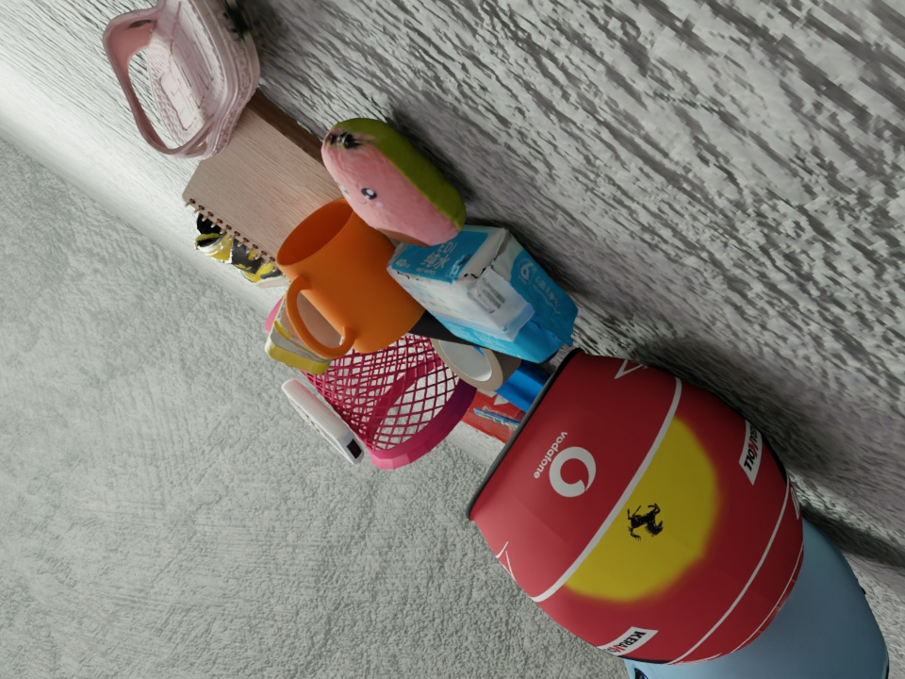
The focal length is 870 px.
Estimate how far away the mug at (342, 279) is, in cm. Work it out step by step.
Endpoints: (309, 215), (374, 352)
Physical size ≈ 11.6 cm
Size in pixels = sqrt((374 - 309)^2 + (352 - 215)^2) = 152 px
Distance = focal length * physical size / size in pixels = 870 * 11.6 / 152 = 66.4 cm
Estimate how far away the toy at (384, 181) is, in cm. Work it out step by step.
Endpoints: (334, 125), (449, 240)
Physical size ≈ 10.4 cm
Size in pixels = sqrt((449 - 334)^2 + (240 - 125)^2) = 163 px
Distance = focal length * physical size / size in pixels = 870 * 10.4 / 163 = 55.5 cm
